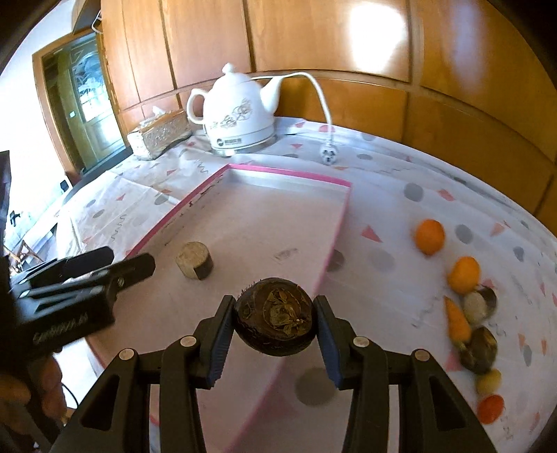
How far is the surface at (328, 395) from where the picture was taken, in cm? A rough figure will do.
12 centimeters or so.
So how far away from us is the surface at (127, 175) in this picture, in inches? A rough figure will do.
17 inches, roughly.
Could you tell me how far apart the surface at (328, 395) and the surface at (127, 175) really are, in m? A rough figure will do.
Estimated: 0.60 meters.
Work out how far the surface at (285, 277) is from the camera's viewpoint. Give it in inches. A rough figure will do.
I'd estimate 8 inches.
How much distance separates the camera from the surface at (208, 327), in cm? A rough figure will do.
Around 8 centimeters.
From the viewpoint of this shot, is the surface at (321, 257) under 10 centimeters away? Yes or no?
No.
